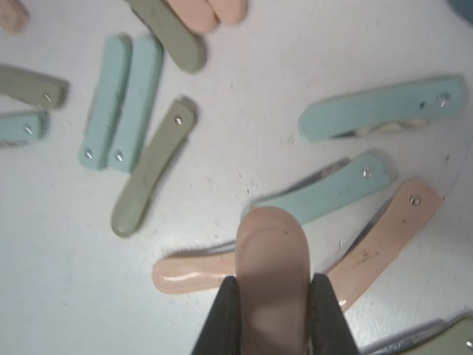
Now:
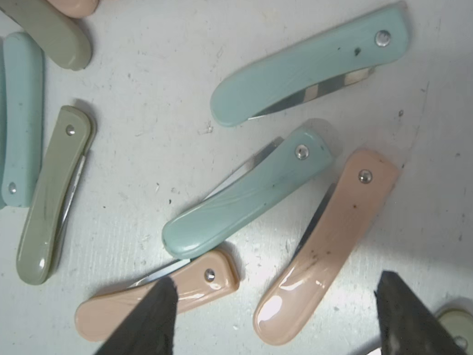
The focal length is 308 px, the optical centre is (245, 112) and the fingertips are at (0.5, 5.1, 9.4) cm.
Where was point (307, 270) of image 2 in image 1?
[358, 265]
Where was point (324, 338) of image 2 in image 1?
[360, 324]
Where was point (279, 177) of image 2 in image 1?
[345, 188]
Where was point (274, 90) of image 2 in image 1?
[351, 121]
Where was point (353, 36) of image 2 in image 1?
[421, 93]
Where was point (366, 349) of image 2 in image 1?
[392, 339]
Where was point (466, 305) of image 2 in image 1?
out of view
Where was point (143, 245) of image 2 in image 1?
[218, 222]
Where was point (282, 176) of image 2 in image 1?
[348, 187]
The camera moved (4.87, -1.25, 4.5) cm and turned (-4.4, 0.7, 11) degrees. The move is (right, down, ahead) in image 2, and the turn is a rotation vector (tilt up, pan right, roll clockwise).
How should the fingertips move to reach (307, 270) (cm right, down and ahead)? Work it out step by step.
Same point in image 1: (358, 265)
Lens distortion: small
With the camera's turn undone = (358, 265) rotated by (4.4, -0.7, -11) degrees = (374, 213)
Shift in x = 374 - 307 = 67 px
Pixels from centre = 374 - 245 = 129 px
Depth = (focal length * move right - pixels from centre * move ahead) / shift = (308 * 4.87 - 129 * 4.5) / 67 = (1499.96 - 580.5) / 67 = 919.46 / 67 = 13.7 cm
Right of the camera ~ 2.7 cm
Down from the camera ~ 6.5 cm
Offset = (right, down, depth) - fingertips = (2.7, 6.5, 13.7) - (0.5, 5.1, 9.4) = (2.2, 1.4, 4.3) cm
Between the fingers? no
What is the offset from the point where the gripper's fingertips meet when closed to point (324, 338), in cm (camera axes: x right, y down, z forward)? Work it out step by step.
Same point in image 1: (360, 324)
Lens distortion: small
With the camera's turn undone = (360, 324) rotated by (4.4, -0.7, -11) degrees = (385, 266)
Shift in y = 266 - 338 = -72 px
Pixels from centre = 266 - 112 = 154 px
Depth = (focal length * move down - pixels from centre * move ahead) / shift = (308 * (-1.25) - 154 * 4.5) / (-72) = (-385 - 693) / (-72) = -1078 / (-72) = 15.0 cm
Right of the camera ~ 3.8 cm
Down from the camera ~ 10.2 cm
Offset = (right, down, depth) - fingertips = (3.8, 10.2, 15.0) - (0.5, 5.1, 9.4) = (3.3, 5.1, 5.6) cm
Between the fingers? no
